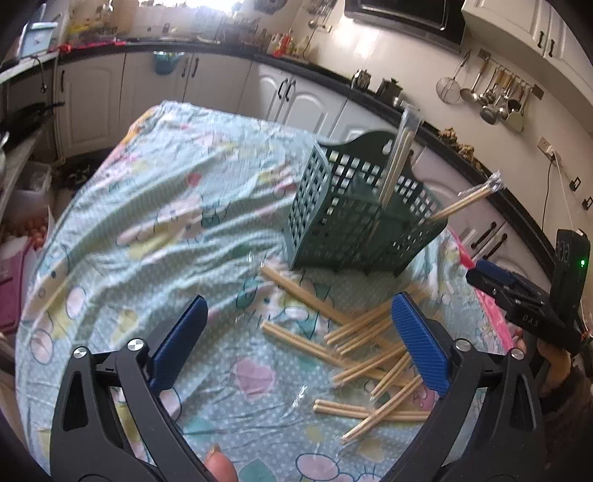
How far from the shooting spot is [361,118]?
0.82 m

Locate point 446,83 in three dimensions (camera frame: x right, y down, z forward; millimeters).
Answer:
(841, -855, 849)

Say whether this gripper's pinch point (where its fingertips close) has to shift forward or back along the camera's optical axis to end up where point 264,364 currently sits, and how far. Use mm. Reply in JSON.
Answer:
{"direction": "forward", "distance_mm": 36}

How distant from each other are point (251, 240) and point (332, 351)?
0.15m

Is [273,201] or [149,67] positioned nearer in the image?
[273,201]

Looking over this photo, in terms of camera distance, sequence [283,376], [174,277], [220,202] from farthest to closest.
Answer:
[220,202] > [174,277] > [283,376]

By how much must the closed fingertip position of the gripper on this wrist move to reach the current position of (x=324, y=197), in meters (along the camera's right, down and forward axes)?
(0.024, -0.067, 0.060)

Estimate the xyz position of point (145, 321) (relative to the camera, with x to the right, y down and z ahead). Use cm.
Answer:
(-12.2, 6.9, 14.7)

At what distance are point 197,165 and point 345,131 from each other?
0.77 meters

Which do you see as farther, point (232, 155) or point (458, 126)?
point (458, 126)

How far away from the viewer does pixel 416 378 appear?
0.19 meters

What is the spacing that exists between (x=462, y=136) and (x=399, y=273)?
115.6 centimetres

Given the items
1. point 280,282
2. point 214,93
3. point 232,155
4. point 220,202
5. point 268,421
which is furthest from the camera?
point 214,93

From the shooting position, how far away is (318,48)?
1379 mm

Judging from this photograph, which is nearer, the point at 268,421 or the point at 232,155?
the point at 268,421

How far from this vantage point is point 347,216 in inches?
8.39

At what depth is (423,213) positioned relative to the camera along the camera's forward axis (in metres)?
0.28

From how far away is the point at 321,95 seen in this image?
3.018 feet

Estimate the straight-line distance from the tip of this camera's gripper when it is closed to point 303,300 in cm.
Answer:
10.2

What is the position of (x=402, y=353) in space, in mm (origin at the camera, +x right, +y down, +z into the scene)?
(120, 132, 213)

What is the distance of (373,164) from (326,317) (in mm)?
183

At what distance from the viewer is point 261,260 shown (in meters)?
0.24

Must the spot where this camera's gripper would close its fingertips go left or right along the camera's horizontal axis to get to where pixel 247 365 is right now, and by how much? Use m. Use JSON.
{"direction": "left", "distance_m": 0.040}

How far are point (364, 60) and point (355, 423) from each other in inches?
69.72

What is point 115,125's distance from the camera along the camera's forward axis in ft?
2.97

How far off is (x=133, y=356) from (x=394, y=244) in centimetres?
27.4

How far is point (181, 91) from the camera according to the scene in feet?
3.42
